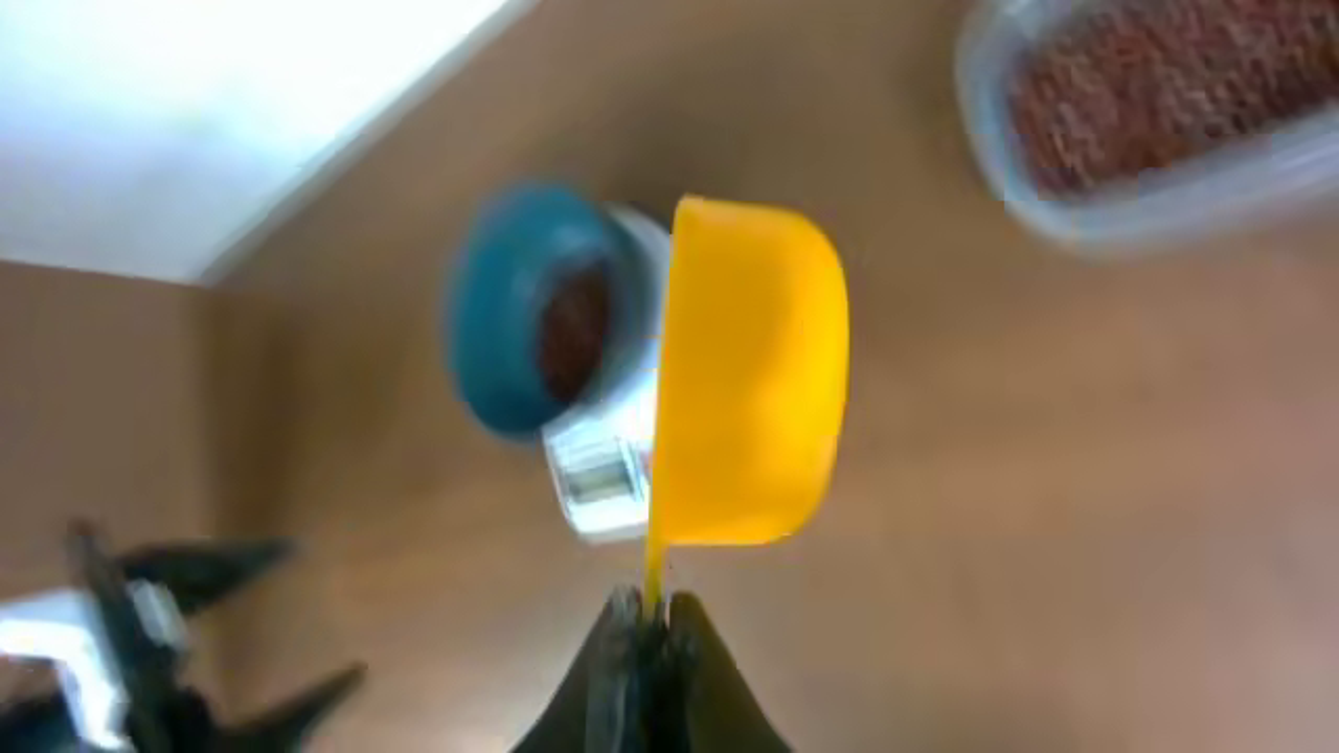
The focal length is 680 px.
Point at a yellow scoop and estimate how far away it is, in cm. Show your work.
Position in the image: (756, 341)
Edges: (739, 545), (766, 207)
Apparent span = √((766 − 739)² + (545 − 207)²) = 339 px
True span ≈ 5.3 cm
Distance = focal length × true span / apparent span = 680 × 5.3 / 339 = 10.6 cm
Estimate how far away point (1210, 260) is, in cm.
31.2
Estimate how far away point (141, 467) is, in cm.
92.4
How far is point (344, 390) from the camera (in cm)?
76.5
